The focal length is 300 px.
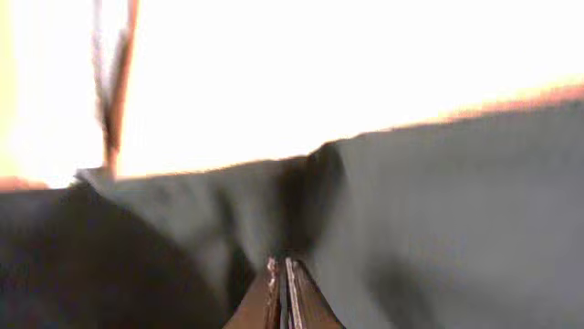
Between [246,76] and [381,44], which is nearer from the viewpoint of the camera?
[381,44]

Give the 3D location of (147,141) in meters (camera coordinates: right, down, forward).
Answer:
(-0.127, -0.020, 0.264)

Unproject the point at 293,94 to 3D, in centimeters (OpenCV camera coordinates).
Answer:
(0.2, -3.9, 17.0)

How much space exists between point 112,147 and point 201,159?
0.137 meters

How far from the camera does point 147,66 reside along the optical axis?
0.270 metres

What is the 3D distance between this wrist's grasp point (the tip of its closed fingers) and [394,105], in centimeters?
8.8

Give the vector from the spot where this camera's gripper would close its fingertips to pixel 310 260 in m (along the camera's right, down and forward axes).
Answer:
(0.013, 0.021, 0.076)

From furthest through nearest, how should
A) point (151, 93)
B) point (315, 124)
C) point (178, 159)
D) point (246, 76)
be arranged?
point (151, 93), point (178, 159), point (246, 76), point (315, 124)

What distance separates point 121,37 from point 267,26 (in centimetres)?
17.6

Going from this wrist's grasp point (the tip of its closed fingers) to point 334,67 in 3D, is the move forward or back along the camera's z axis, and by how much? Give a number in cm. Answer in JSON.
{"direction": "forward", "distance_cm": 5.9}

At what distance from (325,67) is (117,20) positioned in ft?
0.743

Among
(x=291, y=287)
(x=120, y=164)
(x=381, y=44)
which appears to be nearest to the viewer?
(x=291, y=287)

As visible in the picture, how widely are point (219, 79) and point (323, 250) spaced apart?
0.134m

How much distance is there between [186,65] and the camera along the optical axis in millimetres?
234

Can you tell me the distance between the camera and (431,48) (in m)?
0.126

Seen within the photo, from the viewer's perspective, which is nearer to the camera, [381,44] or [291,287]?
[291,287]

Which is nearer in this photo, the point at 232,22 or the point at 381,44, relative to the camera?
the point at 381,44

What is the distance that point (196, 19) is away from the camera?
228 millimetres

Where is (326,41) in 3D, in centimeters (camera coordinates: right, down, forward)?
(2.0, -6.5, 15.7)

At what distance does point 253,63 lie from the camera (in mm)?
190

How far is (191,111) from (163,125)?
0.038 meters

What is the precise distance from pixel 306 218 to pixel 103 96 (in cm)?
23.8

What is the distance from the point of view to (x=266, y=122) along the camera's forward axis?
0.181m

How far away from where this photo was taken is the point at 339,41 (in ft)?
0.501

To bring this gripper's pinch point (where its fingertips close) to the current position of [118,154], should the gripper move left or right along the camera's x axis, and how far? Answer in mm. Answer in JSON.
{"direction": "left", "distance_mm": 172}

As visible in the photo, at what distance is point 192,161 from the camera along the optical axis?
0.222 meters

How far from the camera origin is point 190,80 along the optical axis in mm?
229
